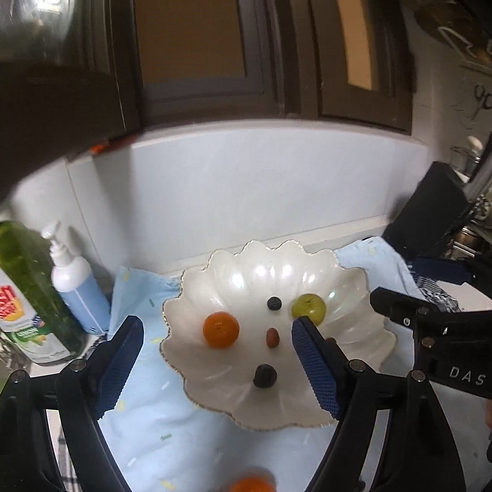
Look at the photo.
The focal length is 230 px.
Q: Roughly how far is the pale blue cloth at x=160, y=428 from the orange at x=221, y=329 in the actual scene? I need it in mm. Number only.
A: 144
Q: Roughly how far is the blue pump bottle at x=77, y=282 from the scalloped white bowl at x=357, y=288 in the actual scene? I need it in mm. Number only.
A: 380
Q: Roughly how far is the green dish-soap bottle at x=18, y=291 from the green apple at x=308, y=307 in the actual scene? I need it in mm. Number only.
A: 360
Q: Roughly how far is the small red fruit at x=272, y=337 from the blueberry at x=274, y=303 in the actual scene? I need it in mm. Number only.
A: 60
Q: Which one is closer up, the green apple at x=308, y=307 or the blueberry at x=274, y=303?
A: green apple
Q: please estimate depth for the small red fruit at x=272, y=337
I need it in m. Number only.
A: 0.282
